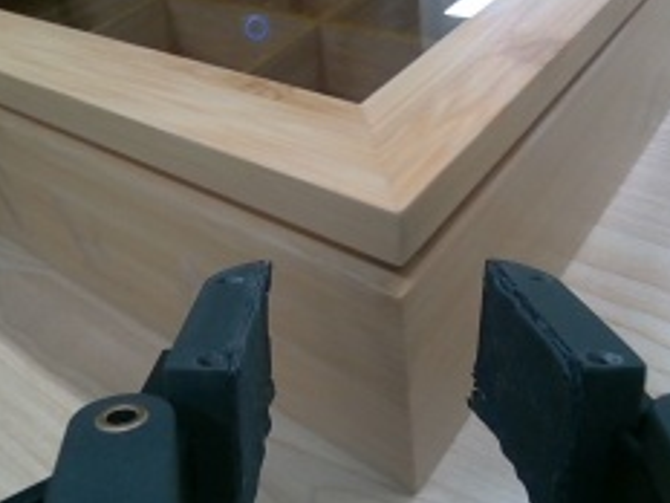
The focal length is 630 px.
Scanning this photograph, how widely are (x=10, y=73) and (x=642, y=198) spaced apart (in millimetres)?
203

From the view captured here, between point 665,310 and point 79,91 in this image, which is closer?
point 79,91

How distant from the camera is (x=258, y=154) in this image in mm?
118

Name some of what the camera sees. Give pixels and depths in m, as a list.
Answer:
- box (148, 131): 0.117 m

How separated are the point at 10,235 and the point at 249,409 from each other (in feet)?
0.69

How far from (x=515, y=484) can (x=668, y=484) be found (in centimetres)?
10.0

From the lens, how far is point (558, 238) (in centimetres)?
18.4

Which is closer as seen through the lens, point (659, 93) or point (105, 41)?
point (105, 41)

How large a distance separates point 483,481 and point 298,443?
0.162 ft

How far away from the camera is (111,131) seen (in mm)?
131

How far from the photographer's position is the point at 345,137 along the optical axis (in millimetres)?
119

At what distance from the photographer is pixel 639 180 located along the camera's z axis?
0.23 meters

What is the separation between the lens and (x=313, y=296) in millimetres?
129

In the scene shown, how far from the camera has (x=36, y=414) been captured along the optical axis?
18.9 centimetres

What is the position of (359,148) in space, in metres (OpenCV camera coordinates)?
(0.004, -0.019, 0.116)

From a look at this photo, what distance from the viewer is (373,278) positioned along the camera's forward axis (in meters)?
0.12

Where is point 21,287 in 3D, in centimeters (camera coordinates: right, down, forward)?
(-11.7, 1.4, 23.2)

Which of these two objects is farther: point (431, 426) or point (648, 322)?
point (648, 322)
